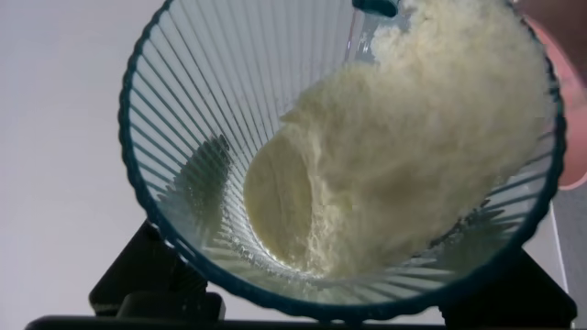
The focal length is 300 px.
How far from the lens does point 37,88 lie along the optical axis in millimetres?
407

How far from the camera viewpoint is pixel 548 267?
0.439 meters

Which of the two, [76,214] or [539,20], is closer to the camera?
[539,20]

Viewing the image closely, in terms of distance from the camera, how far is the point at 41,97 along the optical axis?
0.407 m

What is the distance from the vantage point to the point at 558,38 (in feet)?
0.580

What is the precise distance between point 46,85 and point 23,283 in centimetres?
29.4

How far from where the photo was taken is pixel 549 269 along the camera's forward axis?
0.440 metres

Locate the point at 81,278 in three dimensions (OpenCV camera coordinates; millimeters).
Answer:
(-303, 168, 430)

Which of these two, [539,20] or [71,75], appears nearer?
[539,20]

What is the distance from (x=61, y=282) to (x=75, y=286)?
21 mm

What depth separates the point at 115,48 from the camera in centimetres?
39.2

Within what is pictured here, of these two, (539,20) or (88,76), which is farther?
(88,76)

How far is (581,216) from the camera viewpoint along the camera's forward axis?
0.339 m

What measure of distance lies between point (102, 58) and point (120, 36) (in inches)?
1.55

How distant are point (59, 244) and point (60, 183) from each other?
90mm

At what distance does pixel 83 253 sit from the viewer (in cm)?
42.7

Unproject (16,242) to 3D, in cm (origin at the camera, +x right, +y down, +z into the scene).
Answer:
(-39.8, 11.6, 43.1)
